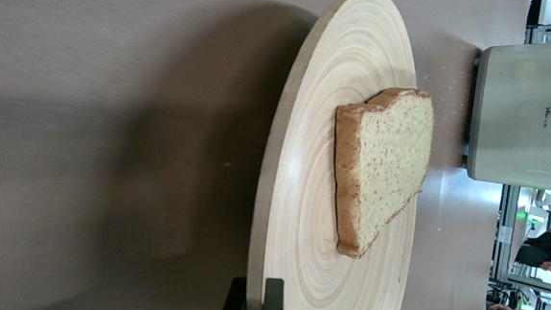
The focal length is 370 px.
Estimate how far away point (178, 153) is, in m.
0.178
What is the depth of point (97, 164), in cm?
14.9
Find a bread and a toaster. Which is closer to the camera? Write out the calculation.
Bread: at (383, 170), depth ≈ 26.9 cm
Toaster: at (526, 117), depth ≈ 61.3 cm
Comparison: 26.9 < 61.3
Closer: bread
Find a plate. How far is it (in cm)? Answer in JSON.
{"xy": [307, 227], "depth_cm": 23.0}
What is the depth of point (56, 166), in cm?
13.7
